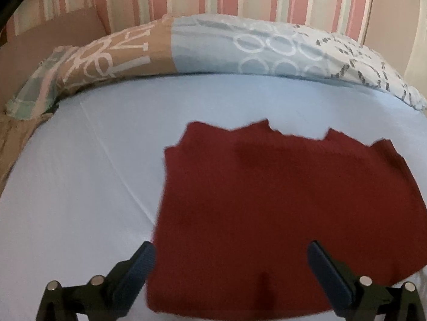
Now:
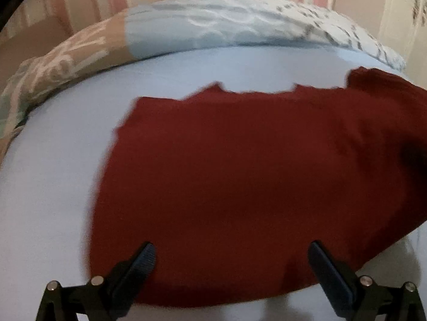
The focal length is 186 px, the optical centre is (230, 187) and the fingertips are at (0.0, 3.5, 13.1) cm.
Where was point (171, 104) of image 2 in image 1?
[221, 133]
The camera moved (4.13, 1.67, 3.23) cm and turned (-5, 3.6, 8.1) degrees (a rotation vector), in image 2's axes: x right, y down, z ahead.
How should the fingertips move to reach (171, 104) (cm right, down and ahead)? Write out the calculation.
Same point in image 1: (221, 133)
Lens distortion: too large to triangulate
Estimated depth ≈ 20.7 cm
Right of the camera ≈ -7.4 cm
Down from the camera ≈ -10.3 cm
Offset = (right, down, depth) − fingertips = (-7.4, -10.3, 20.7) − (0.0, 3.5, 13.1) = (-7.4, -13.8, 7.6) cm
Between the fingers? no
